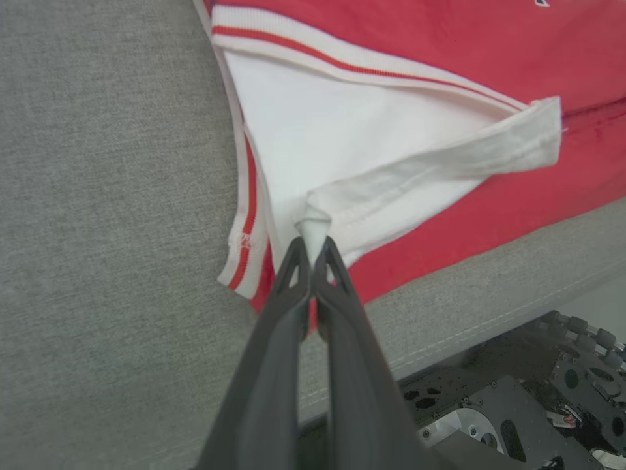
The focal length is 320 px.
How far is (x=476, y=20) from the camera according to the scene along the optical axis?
173 millimetres

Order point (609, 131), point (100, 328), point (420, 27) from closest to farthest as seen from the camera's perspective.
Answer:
point (100, 328) → point (420, 27) → point (609, 131)

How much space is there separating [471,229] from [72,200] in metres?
0.18

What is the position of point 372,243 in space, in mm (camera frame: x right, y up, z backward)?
(26, -3, -141)

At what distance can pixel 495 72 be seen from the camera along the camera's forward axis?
0.17 metres

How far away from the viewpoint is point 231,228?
13.6cm

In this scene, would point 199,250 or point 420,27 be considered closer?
point 199,250

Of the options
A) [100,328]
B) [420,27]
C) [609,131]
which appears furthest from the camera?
[609,131]

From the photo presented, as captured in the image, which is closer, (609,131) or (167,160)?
(167,160)

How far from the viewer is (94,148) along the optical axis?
0.12 m

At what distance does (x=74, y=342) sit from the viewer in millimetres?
116

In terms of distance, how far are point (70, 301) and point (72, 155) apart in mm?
57

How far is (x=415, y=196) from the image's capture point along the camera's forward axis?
151 mm

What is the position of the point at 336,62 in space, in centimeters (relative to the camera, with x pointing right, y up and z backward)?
(1.1, 8.2, -14.8)

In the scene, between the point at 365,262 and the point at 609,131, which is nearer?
the point at 365,262

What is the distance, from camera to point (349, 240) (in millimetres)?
137

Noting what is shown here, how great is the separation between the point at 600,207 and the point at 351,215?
0.18 meters

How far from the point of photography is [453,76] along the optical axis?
164mm

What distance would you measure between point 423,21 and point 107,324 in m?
0.21

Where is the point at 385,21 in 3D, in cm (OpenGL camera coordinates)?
(3.7, 10.8, -15.7)

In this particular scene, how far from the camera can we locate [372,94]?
152 mm

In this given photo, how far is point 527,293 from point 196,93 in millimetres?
204

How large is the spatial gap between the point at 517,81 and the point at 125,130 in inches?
8.05
